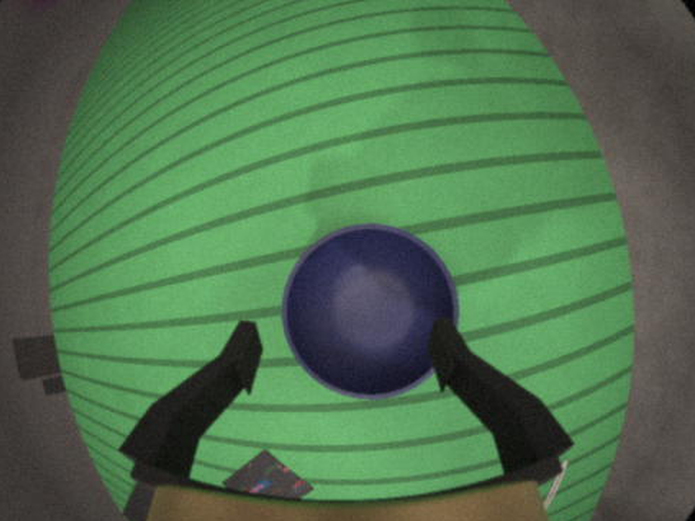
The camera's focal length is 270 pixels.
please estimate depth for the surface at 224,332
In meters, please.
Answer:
0.180
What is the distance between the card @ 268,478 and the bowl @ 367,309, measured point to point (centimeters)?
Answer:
17.3
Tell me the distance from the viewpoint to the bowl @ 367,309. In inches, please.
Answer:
6.3
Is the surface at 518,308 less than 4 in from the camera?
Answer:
No
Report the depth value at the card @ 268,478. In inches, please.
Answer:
6.5
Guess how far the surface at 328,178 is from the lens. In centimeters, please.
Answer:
17.3
